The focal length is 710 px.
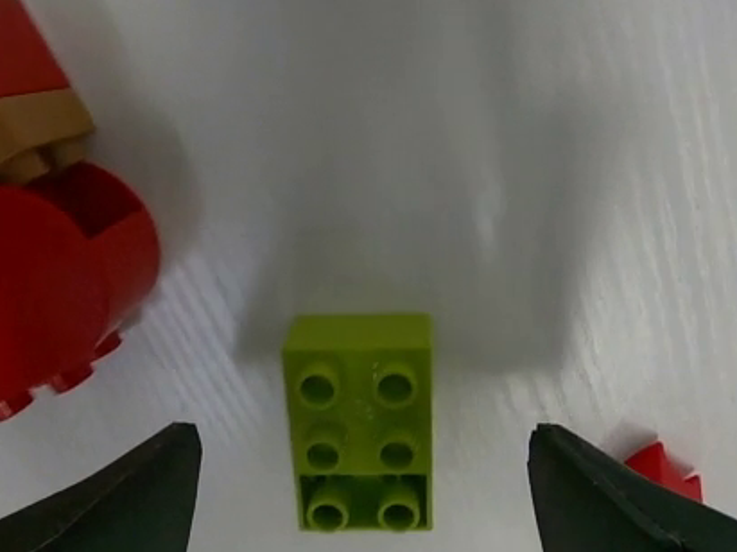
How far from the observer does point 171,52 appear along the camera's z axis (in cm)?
14.8

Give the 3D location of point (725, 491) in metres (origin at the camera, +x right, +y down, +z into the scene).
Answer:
(0.090, 0.055, 0.173)

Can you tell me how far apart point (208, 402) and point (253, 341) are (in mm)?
21

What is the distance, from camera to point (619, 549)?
0.308 ft

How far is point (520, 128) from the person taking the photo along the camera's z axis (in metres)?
0.15

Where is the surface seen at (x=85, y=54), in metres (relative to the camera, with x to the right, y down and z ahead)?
(-0.058, -0.045, 0.149)

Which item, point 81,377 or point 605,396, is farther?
point 605,396

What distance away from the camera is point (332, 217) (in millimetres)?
157

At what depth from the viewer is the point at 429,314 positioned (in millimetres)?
163

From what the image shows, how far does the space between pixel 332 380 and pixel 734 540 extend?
0.269 ft

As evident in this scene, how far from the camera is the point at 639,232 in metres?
0.15

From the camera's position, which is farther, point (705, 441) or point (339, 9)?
point (705, 441)

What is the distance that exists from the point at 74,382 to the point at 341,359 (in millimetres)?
55

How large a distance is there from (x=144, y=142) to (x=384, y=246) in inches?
2.21

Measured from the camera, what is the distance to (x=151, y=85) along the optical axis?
0.15m

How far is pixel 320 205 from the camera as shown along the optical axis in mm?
156

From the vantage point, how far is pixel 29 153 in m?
0.13

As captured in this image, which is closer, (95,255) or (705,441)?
(95,255)

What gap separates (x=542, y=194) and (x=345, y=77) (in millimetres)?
48

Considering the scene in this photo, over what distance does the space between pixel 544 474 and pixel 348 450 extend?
0.141ft

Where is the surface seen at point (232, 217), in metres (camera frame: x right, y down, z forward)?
(-0.030, -0.013, 0.158)
